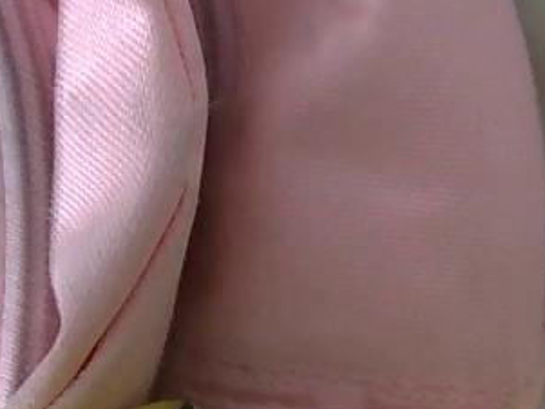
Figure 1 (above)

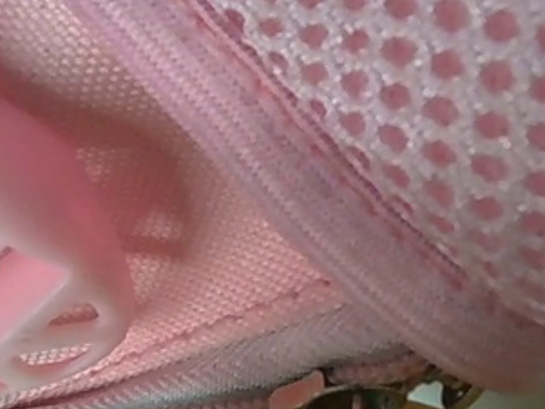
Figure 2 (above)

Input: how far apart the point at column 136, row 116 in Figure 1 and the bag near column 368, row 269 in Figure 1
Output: About 35 mm
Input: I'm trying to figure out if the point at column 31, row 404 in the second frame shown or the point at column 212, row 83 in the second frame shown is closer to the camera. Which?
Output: The point at column 212, row 83 in the second frame shown
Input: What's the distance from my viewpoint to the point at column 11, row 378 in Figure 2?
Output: About 79 mm
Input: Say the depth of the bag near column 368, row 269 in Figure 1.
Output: About 92 mm
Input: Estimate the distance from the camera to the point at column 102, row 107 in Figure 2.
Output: About 75 mm
